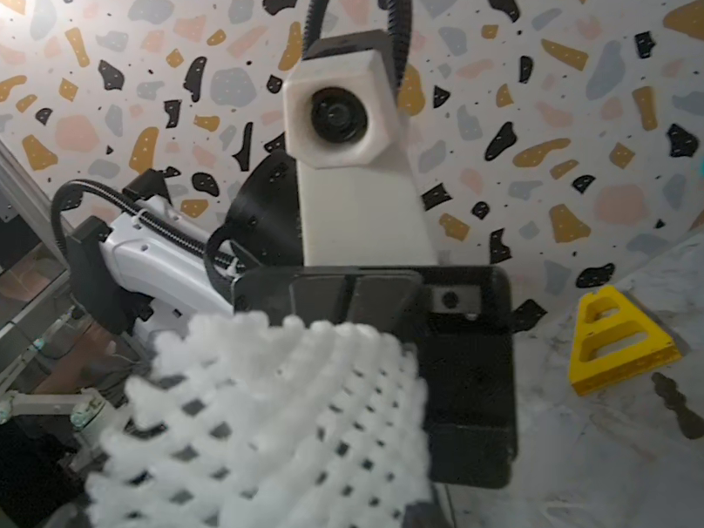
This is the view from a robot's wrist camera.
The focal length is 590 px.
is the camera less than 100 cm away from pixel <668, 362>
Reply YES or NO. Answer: YES
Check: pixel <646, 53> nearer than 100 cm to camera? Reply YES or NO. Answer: YES
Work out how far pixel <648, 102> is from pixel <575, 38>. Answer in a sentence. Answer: The distance is about 11 cm.
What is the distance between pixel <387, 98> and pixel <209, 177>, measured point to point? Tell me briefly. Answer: ~62 cm
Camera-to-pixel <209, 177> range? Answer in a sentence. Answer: It's 77 cm away.
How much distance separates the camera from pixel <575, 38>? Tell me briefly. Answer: Roughly 72 cm.
